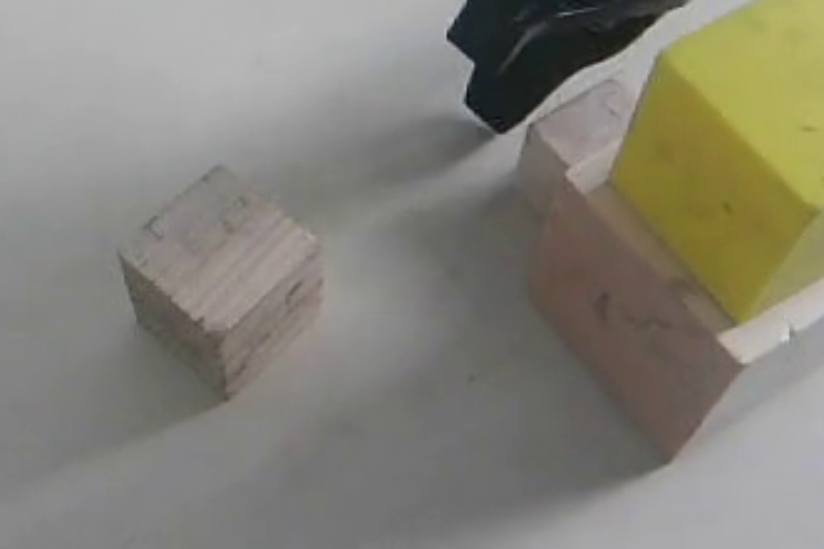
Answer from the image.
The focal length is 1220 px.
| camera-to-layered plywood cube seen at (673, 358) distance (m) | 0.377 |
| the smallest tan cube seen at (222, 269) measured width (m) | 0.064 |
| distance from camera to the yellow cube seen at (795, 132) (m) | 0.308 |
